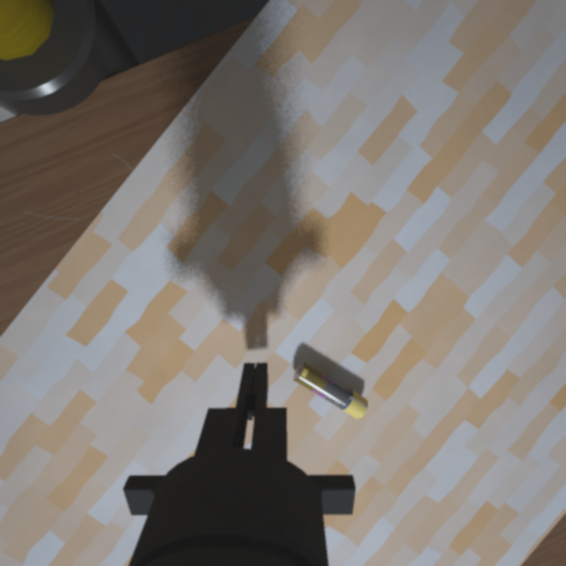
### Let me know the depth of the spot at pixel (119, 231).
19 cm

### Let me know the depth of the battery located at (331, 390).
19 cm

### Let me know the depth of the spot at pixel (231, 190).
19 cm

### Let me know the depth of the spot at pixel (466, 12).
19 cm

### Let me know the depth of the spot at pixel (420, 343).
21 cm

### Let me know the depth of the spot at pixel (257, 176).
19 cm

